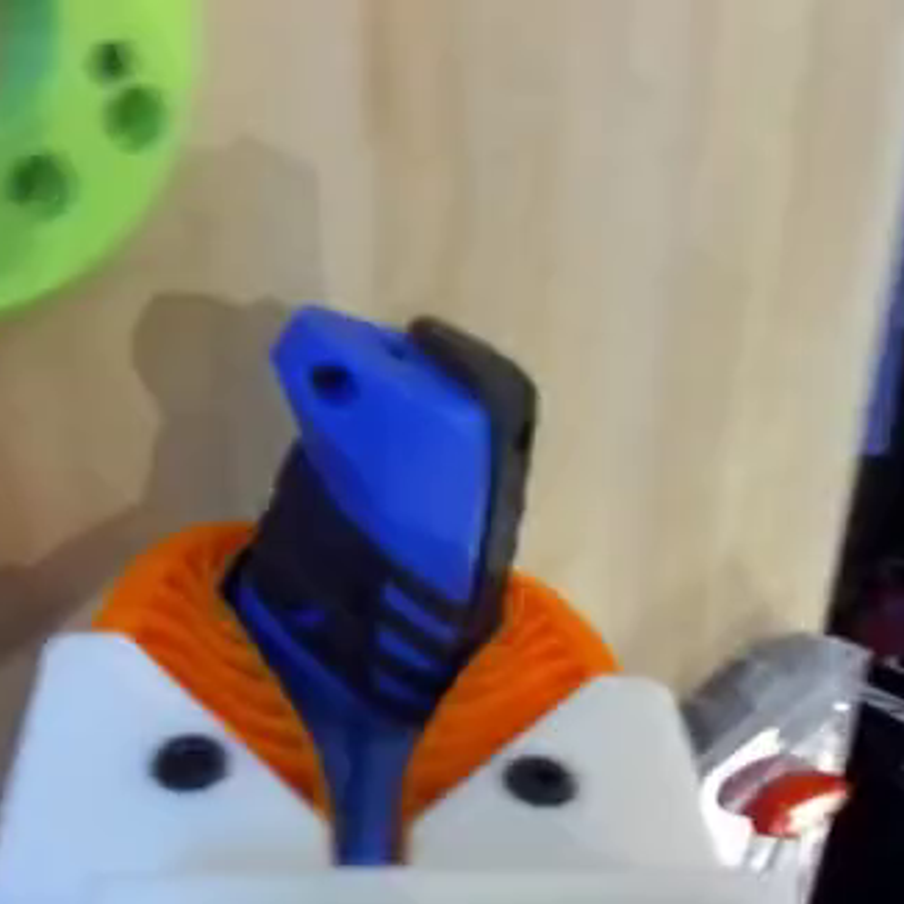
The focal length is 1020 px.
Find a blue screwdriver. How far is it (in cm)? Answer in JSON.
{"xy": [378, 500], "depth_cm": 16.9}
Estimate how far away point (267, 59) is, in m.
0.193
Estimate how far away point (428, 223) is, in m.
0.237
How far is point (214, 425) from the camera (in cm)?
21.2
